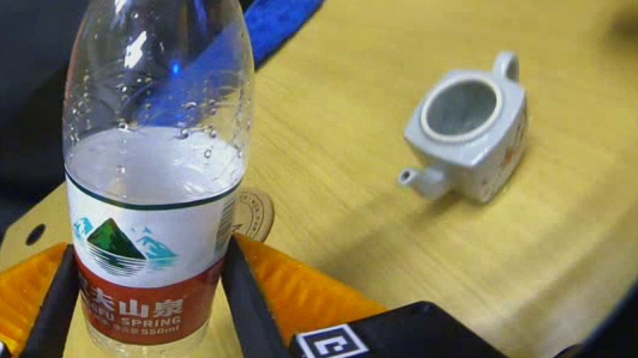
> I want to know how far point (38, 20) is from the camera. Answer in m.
That's 0.417 m.
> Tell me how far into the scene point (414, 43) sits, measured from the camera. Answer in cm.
Its depth is about 34.1 cm.
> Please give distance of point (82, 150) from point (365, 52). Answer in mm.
roughly 333 mm
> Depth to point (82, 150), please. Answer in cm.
8.9 cm, roughly.
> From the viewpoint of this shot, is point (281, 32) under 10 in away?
nope
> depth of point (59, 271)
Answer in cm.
I'd estimate 10.8 cm.
